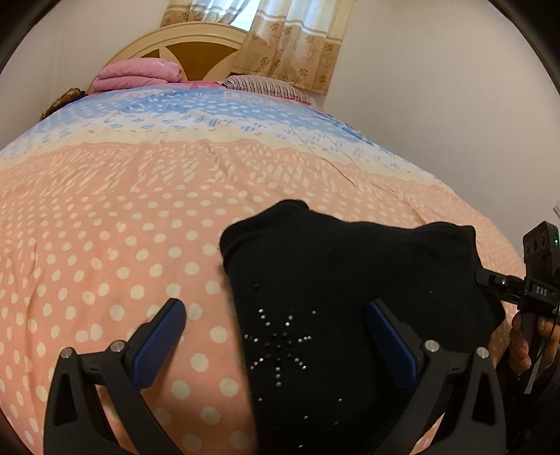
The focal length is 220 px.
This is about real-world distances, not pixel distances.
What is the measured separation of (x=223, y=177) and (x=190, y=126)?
0.755 feet

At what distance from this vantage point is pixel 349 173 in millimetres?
351

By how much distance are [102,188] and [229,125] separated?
1.012 ft

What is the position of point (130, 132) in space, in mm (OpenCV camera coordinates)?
(-263, -196, 291)

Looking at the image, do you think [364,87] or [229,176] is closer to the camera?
[229,176]

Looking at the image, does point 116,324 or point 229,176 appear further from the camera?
point 229,176

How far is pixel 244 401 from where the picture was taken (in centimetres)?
8.0

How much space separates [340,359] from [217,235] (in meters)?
0.12

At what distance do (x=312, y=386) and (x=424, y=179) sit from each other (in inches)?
25.78

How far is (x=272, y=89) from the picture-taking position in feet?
4.06

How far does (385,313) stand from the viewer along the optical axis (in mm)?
94

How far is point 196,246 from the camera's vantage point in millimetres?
145

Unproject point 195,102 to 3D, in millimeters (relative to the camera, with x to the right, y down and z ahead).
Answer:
(-262, -458, 573)

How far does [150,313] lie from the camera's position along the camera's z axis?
0.327 feet

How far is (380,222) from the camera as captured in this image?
22.6cm

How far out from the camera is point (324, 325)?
105 mm

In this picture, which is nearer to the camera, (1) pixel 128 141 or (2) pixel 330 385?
(2) pixel 330 385

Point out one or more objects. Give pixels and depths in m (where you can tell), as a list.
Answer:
- dotted pink bedspread (105,245): 0.124 m
- folded pink blanket (140,72)
- cream headboard (182,42)
- black folded pants (333,280)
- striped pillow (266,88): 1.216 m
